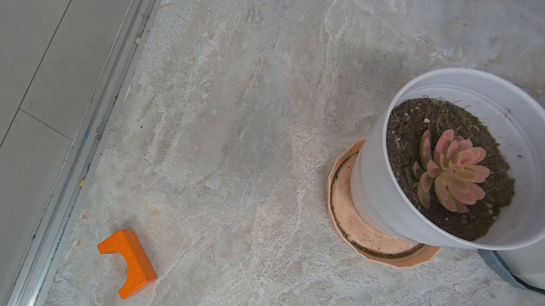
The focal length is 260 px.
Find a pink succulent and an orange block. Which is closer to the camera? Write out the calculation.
Pink succulent: pixel (453, 172), depth ≈ 20.5 cm
Orange block: pixel (123, 243), depth ≈ 26.6 cm
Compare the depths: 20.5 < 26.6
Answer: pink succulent
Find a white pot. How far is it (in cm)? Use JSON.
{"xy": [521, 125], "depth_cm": 20.7}
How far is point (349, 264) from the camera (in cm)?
28.6
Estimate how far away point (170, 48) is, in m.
0.362
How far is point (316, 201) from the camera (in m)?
0.304
